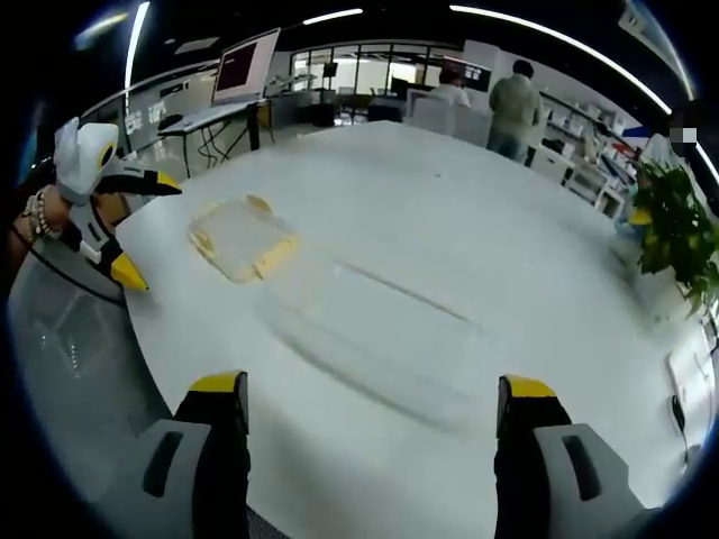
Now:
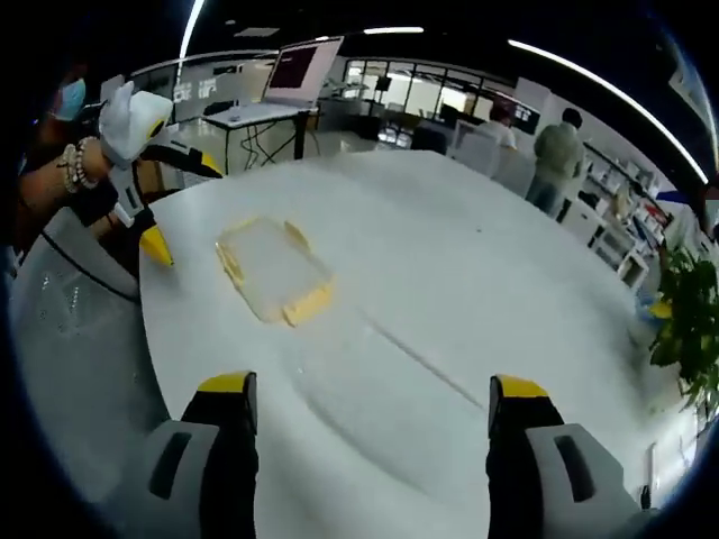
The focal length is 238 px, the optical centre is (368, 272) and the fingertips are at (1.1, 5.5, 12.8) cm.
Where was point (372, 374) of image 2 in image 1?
[348, 306]
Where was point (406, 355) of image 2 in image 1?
[381, 285]
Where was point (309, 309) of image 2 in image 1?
[276, 259]
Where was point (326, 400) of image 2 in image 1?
[302, 333]
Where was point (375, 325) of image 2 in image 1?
[346, 264]
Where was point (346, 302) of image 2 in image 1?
[313, 249]
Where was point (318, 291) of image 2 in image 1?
[283, 243]
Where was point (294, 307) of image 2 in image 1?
[263, 260]
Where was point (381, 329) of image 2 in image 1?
[353, 267]
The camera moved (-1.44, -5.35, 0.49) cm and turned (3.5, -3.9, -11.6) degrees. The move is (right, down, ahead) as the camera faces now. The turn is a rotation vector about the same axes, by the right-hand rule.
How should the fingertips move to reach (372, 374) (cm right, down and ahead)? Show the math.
Match in image 1: (348, 306)
Lens distortion: too large to triangulate
Depth by eye ≈ 21.0 cm
Right of the camera ≈ 0.4 cm
Down from the camera ≈ 9.6 cm
From the fingertips = (right, down, depth) - fingertips = (0.4, 9.6, 21.0) - (1.1, 5.5, 12.8) = (-0.7, 4.1, 8.2) cm
Between the fingers? no
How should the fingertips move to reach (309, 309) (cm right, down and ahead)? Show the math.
Match in image 1: (276, 259)
Lens distortion: small
Corrected for the turn = (276, 259) rotated by (-3.5, 3.9, 11.6) degrees = (297, 257)
Shift in y = 257 - 309 = -52 px
Pixels from centre = 257 - 272 = -15 px
Depth = (focal length * move down - pixels from centre * move ahead) / shift = (238 * (-5.35) - (-15) * 0.49) / (-52) = (-1273.3 - (-7.35)) / (-52) = -1265.95 / (-52) = 24.3 cm
Right of the camera ≈ -6.2 cm
Down from the camera ≈ 3.8 cm
From the fingertips = (right, down, depth) - fingertips = (-6.2, 3.8, 24.3) - (1.1, 5.5, 12.8) = (-7.3, -1.7, 11.5) cm
Between the fingers? no
